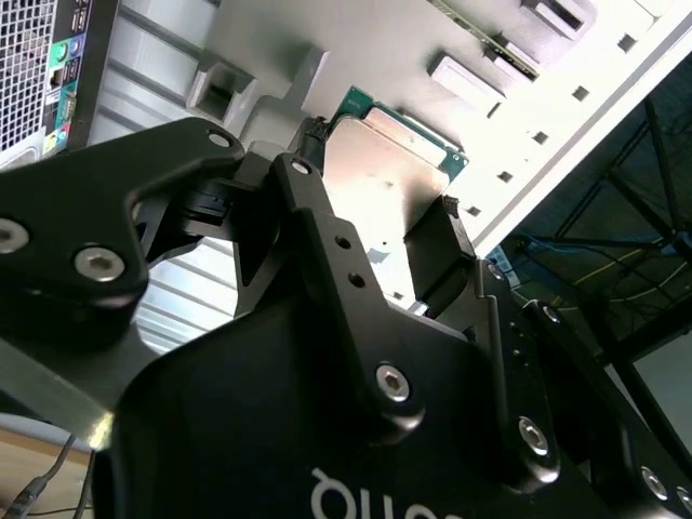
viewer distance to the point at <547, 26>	280 mm.
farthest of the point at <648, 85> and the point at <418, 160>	The point at <648, 85>.
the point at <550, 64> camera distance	294 mm.
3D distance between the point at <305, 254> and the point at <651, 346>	1395 mm.
